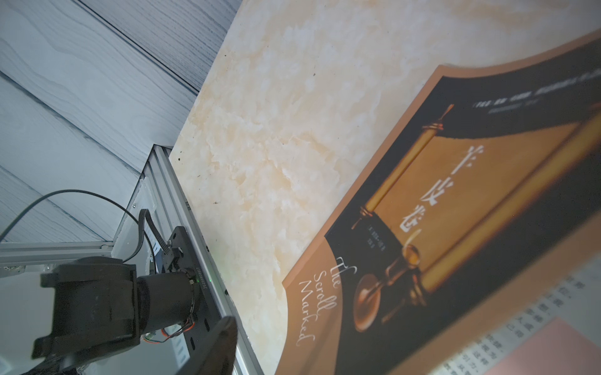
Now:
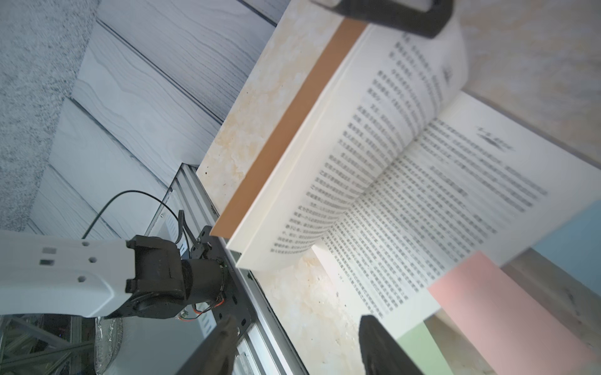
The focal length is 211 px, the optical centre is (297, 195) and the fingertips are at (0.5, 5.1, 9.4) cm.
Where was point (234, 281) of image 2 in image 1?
[207, 300]
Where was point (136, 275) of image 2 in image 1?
[54, 328]
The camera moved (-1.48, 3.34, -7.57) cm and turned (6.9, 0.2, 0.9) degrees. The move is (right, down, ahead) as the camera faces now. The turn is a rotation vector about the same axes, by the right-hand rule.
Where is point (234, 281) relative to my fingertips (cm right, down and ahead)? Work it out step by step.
In image 1: (207, 300)
Lens distortion: small
Corrected for the turn = (207, 300) rotated by (-6.9, -0.2, -0.9) degrees = (202, 336)
Disparity in y = 336 − 281 = 55 px
Pixels from centre = 336 − 195 = 141 px
Depth = (focal length × move down − pixels from centre × move ahead) ÷ disparity = (211 × 3.34 − 141 × (-7.57)) ÷ 55 = (704.74 − (-1067.37)) ÷ 55 = 1772.11 ÷ 55 = 32.2 cm
Right of the camera ≈ -9.5 cm
Down from the camera ≈ 12.2 cm
Offset = (right, down, depth) − fingertips = (-9.5, 12.2, 32.2) − (0.5, 5.1, 9.4) = (-10.0, 7.1, 22.8) cm
Is that point where the fingertips would close? no
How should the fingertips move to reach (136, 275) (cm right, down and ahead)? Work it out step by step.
In image 1: (54, 328)
Lens distortion: small
Corrected for the turn = (54, 328) rotated by (-6.9, -0.2, -0.9) degrees = (32, 372)
Disparity in x = 32 − 136 = -104 px
Pixels from centre = 32 − 297 = -265 px
Depth = (focal length × move right − pixels from centre × move ahead) ÷ disparity = (211 × (-1.48) − (-265) × (-7.57)) ÷ (-104) = (-312.28 − 2006.05) ÷ (-104) = -2318.33 ÷ (-104) = 22.3 cm
Right of the camera ≈ -17.1 cm
Down from the camera ≈ 7.8 cm
Offset = (right, down, depth) − fingertips = (-17.1, 7.8, 22.3) − (0.5, 5.1, 9.4) = (-17.6, 2.7, 12.9) cm
Is that point where the fingertips would close? no
